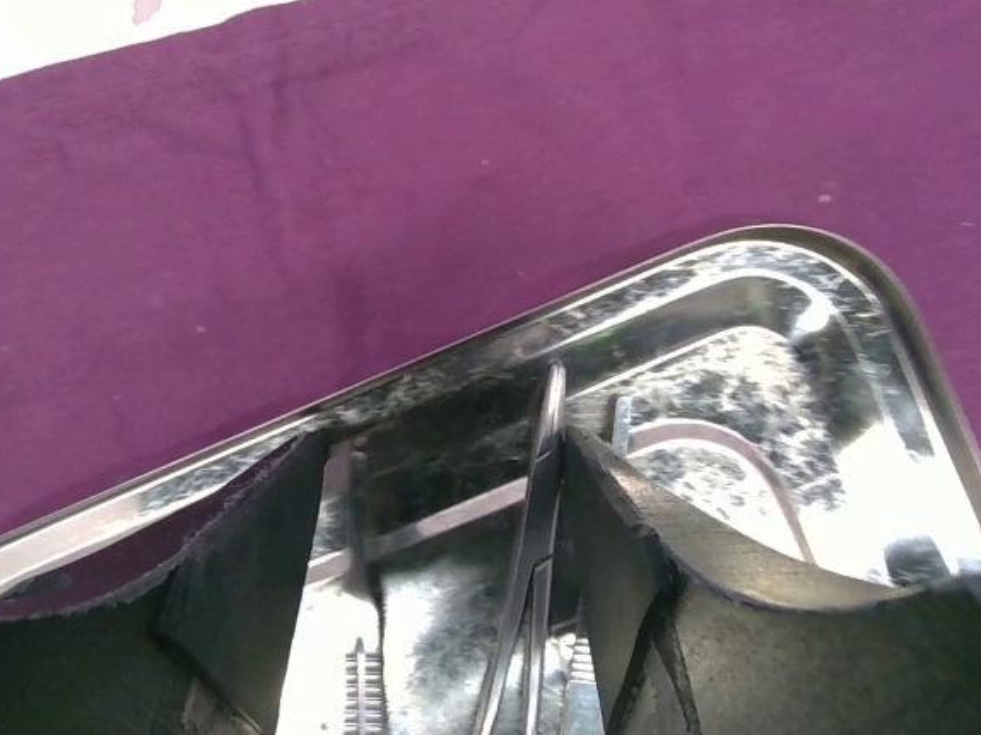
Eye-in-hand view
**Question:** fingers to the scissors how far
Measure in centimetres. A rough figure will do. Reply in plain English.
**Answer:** Measured from the fingertips, the scissors are 3 cm away.

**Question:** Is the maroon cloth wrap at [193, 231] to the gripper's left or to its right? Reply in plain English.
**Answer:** The lateral correction needed for the maroon cloth wrap is to the left.

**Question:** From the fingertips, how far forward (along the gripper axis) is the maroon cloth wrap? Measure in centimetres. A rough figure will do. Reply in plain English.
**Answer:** The along-axis distance from the fingertips to the maroon cloth wrap works out to 4 cm.

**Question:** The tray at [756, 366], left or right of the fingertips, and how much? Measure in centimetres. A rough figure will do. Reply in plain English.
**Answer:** With respect to the gripper tips, the lateral displacement of the tray is 7 cm right.

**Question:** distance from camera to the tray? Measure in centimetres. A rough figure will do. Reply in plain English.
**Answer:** The range from the camera to the tray is 15 cm.

